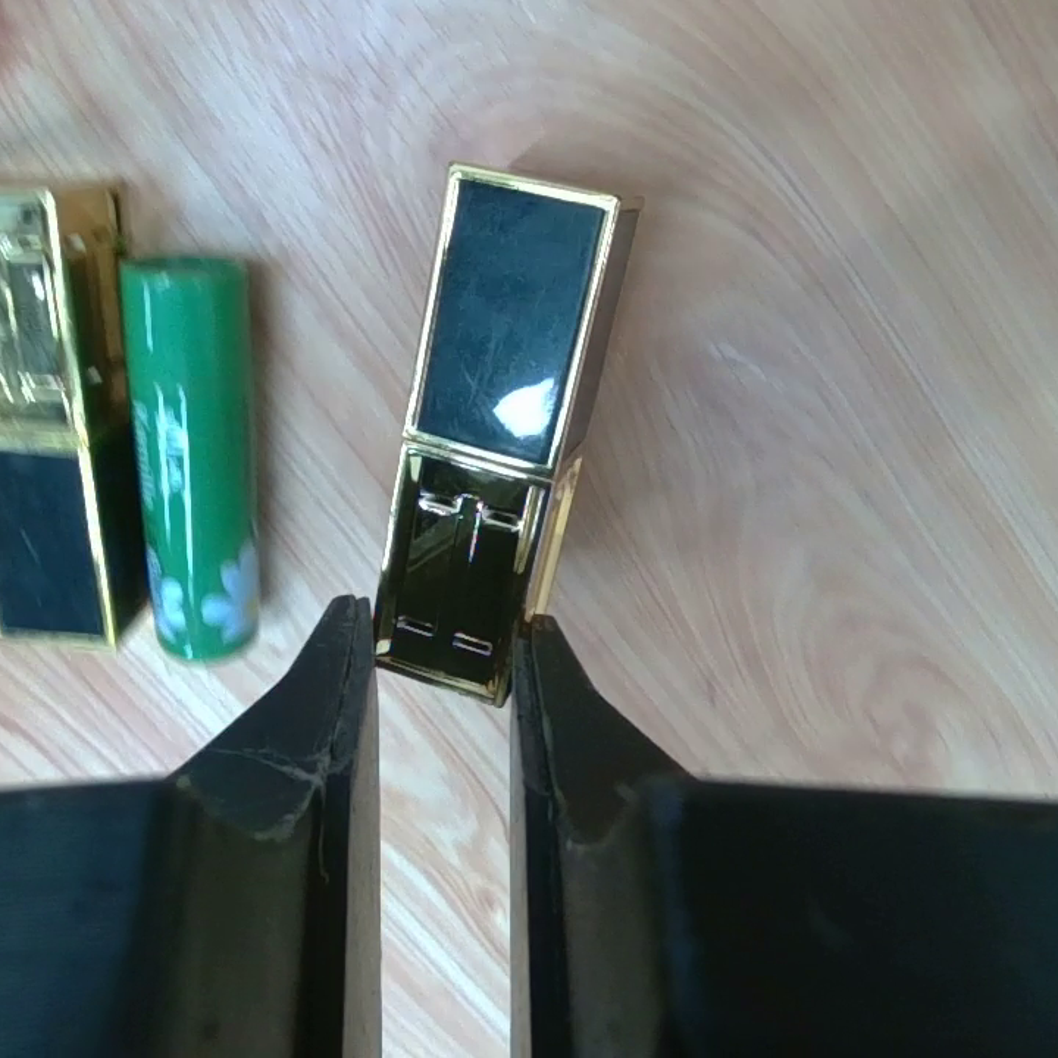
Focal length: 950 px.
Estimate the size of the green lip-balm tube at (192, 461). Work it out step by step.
Actual size ≈ 6.7 cm
Opposite edges: (182, 258), (203, 658)
Apparent size = √((203 - 182)² + (658 - 258)²) = 401 px
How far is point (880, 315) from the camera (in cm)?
14.6
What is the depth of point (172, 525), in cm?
15.4
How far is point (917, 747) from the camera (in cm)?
17.6
